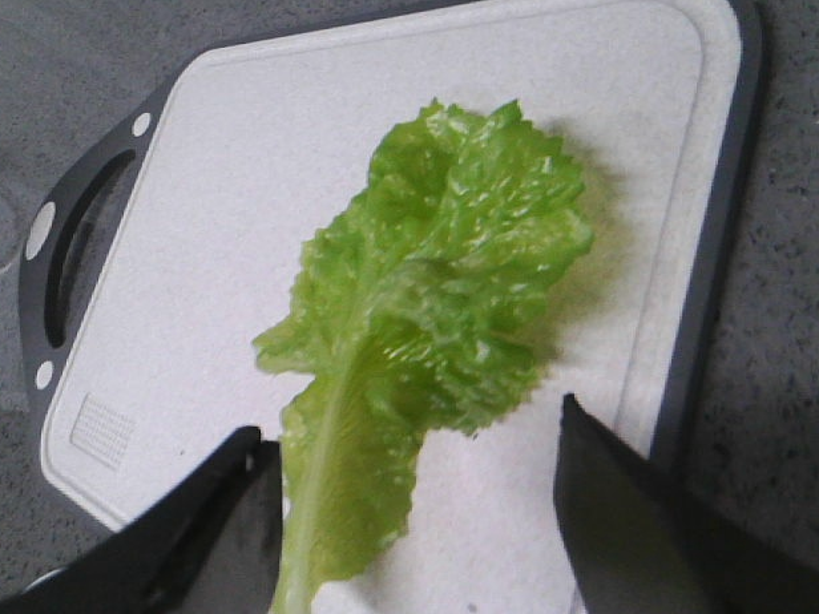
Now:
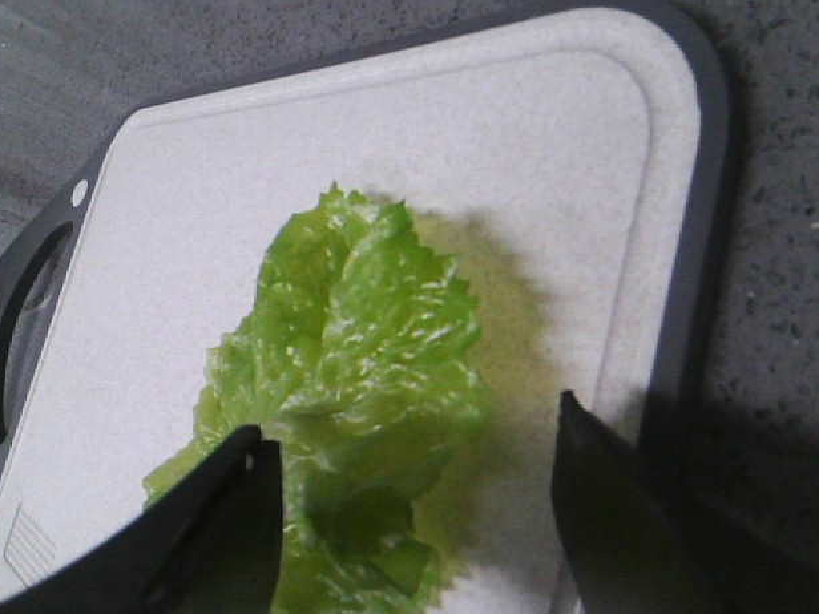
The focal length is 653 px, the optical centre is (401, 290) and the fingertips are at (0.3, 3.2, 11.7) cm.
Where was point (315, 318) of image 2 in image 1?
[418, 203]
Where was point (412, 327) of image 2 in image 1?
[521, 193]
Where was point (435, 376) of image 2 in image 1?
[543, 222]
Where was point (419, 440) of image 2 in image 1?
[526, 268]
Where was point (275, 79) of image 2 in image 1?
[360, 23]
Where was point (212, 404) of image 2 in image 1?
[308, 285]
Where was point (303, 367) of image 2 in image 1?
[411, 238]
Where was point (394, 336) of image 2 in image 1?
[504, 202]
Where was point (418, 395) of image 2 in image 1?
[525, 241]
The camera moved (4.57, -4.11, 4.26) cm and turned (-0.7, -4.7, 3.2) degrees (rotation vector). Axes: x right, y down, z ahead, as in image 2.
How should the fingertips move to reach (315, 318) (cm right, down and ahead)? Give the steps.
Match in image 1: (418, 203)
Lens distortion: small
Corrected for the turn = (418, 203) rotated by (0.7, 4.7, -3.2) degrees = (467, 192)
Shift in x = 467 - 315 = 152 px
Pixels from centre = 467 - 401 = 66 px
Depth = (focal length * move right - pixels from centre * move ahead) / shift = (653 * 4.57 - 66 * 4.26) / 152 = (2984.21 - 281.16) / 152 = 2703.05 / 152 = 17.8 cm
Right of the camera = (x - centre x) * depth / focal length = (315 - 401) * 17.8 / 653 = -2.3 cm
Down from the camera = (y - centre y) * depth / focal length = (318 - 290) * 17.8 / 653 = 0.8 cm
From the fingertips = (right, down, depth) - fingertips = (-2.3, 0.8, 17.8) - (0.3, 3.2, 11.7) = (-2.6, -2.4, 6.1) cm
Would closing now pinch that exact spot? no
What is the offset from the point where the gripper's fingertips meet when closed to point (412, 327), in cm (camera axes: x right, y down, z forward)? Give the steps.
Match in image 1: (521, 193)
Lens distortion: small
Corrected for the turn = (521, 193) rotated by (0.7, 4.7, -3.2) degrees = (572, 175)
Shift in x = 572 - 412 = 160 px
Pixels from centre = 572 - 401 = 171 px
Depth = (focal length * move right - pixels from centre * move ahead) / shift = (653 * 4.57 - 171 * 4.26) / 160 = (2984.21 - 728.46) / 160 = 2255.75 / 160 = 14.1 cm
Right of the camera = (x - centre x) * depth / focal length = (412 - 401) * 14.1 / 653 = 0.2 cm
Down from the camera = (y - centre y) * depth / focal length = (327 - 290) * 14.1 / 653 = 0.8 cm
From the fingertips = (right, down, depth) - fingertips = (0.2, 0.8, 14.1) - (0.3, 3.2, 11.7) = (-0.1, -2.4, 2.4) cm
Would closing now pinch that exact spot? no
